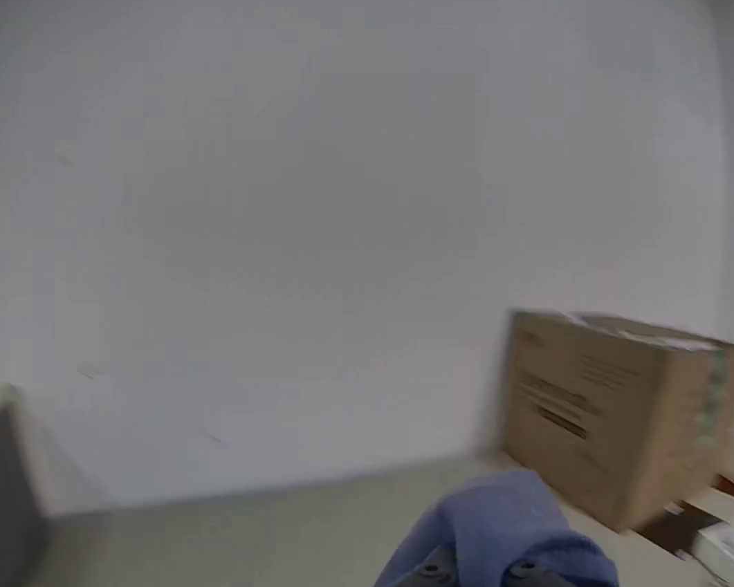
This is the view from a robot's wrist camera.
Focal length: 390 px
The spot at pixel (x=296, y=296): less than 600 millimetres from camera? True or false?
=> False.
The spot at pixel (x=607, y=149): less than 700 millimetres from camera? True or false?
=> False.
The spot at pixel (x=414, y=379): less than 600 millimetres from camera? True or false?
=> False.
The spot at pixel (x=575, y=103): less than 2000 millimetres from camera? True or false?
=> True.
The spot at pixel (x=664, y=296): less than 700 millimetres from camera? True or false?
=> False.
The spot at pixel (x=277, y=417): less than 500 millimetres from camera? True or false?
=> False.
